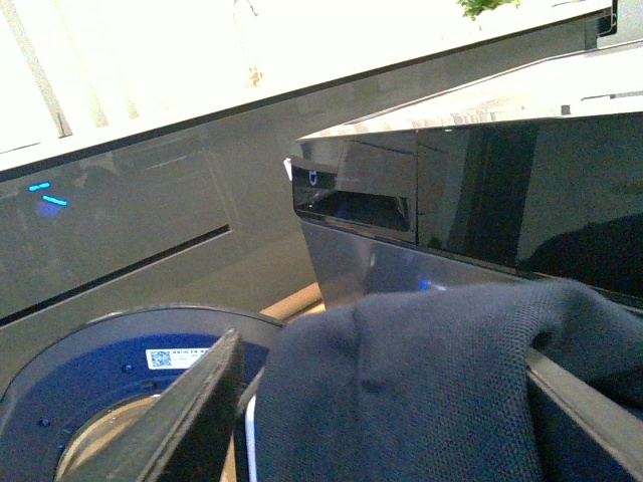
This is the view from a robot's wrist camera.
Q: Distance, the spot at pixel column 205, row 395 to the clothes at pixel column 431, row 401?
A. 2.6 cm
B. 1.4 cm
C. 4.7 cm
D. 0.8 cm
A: C
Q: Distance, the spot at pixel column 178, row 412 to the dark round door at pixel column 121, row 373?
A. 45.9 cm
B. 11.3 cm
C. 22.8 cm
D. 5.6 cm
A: A
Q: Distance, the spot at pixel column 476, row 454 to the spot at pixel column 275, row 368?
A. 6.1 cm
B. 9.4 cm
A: A
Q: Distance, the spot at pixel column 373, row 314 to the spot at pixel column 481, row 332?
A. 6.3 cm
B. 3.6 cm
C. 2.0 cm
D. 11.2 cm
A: B
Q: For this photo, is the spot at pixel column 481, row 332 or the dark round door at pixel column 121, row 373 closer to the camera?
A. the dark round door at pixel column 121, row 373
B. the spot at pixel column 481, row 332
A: B
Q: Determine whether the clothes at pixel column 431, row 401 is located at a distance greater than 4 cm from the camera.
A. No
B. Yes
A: B
